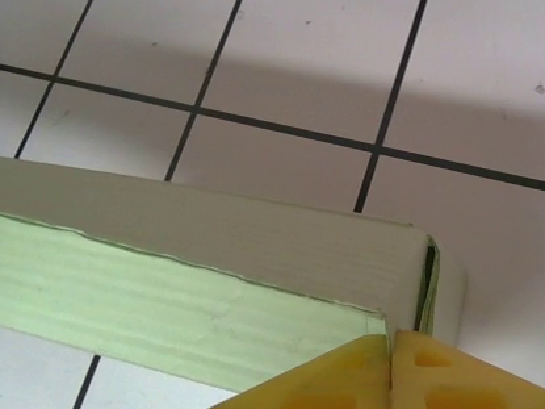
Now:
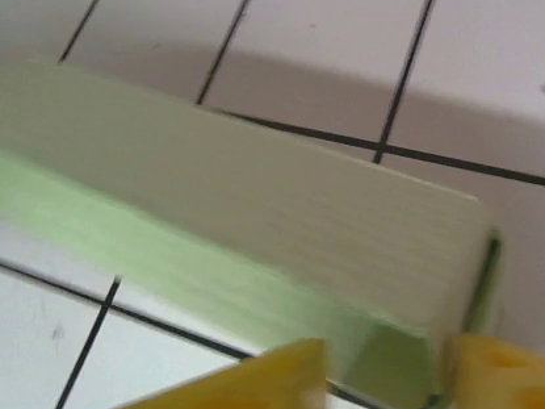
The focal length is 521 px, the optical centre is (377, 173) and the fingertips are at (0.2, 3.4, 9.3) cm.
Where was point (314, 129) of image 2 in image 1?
[308, 130]
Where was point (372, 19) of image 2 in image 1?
[367, 15]
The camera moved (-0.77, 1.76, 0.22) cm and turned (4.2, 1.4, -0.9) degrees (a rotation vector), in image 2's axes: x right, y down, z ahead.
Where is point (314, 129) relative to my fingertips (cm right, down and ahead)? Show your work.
Same point in image 1: (308, 130)
Lens distortion: small
Corrected for the turn = (308, 130) rotated by (-4.2, -1.4, 0.9) degrees = (296, 167)
Shift in y = 167 - 129 = 38 px
Pixels from centre = 167 - 173 = -6 px
Depth = (focal length · move down - pixels from centre · move ahead) / shift = (521 · 1.76 - (-6) · 0.22) / 38 = (916.96 - (-1.32)) / 38 = 918.28 / 38 = 24.2 cm
Right of the camera = (x - centre x) · depth / focal length = (314 - 377) · 24.2 / 521 = -2.9 cm
Down from the camera = (y - centre y) · depth / focal length = (129 - 173) · 24.2 / 521 = -2.0 cm
Offset = (right, down, depth) - fingertips = (-2.9, -2.0, 24.2) - (0.2, 3.4, 9.3) = (-3.1, -5.4, 14.9) cm
Is that point where the fingertips would close? no
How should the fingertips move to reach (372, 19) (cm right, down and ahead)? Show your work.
Same point in image 1: (367, 15)
Lens distortion: small
Corrected for the turn = (367, 15) rotated by (-4.2, -1.4, 0.9) degrees = (357, 56)
Shift in y = 56 - 19 = 37 px
Pixels from centre = 56 - 173 = -117 px
Depth = (focal length · move down - pixels from centre · move ahead) / shift = (521 · 1.76 - (-117) · 0.22) / 37 = (916.96 - (-25.74)) / 37 = 942.7 / 37 = 25.5 cm
Right of the camera = (x - centre x) · depth / focal length = (372 - 377) · 25.5 / 521 = -0.2 cm
Down from the camera = (y - centre y) · depth / focal length = (19 - 173) · 25.5 / 521 = -7.5 cm
Offset = (right, down, depth) - fingertips = (-0.2, -7.5, 25.5) - (0.2, 3.4, 9.3) = (-0.4, -10.9, 16.2) cm
Is that point where the fingertips would close? no
